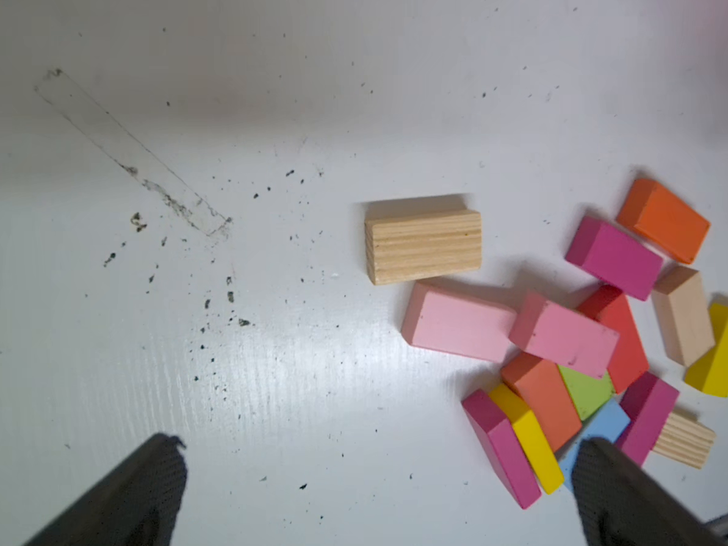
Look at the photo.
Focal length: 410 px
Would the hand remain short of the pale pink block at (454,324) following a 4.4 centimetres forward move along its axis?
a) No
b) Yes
b)
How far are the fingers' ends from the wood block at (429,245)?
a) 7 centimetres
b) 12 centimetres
b)
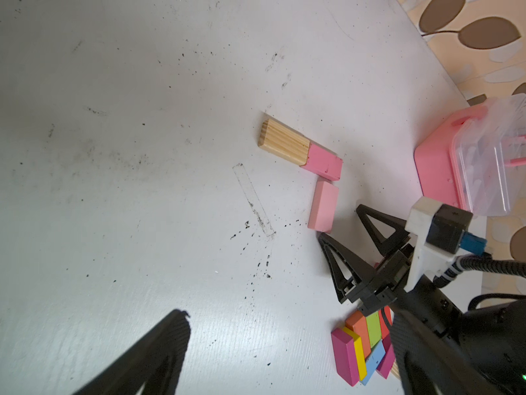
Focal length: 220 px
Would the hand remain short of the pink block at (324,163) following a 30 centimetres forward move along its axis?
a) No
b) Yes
a)
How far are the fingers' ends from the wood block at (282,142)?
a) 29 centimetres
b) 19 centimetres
b)
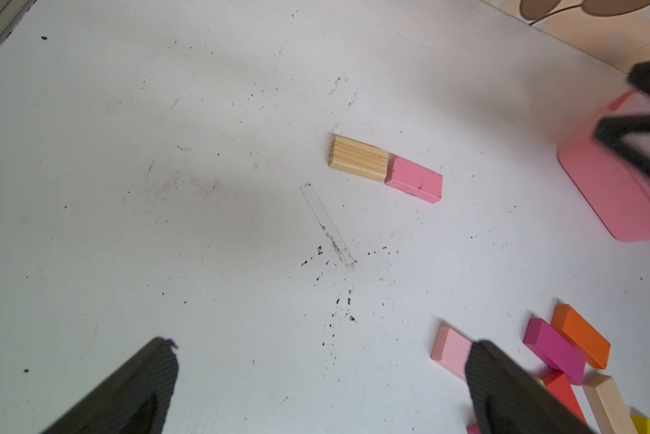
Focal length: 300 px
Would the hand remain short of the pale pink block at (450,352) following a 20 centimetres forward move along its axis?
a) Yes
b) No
b)
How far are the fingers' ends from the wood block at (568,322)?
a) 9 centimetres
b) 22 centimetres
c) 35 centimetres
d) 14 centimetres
c)
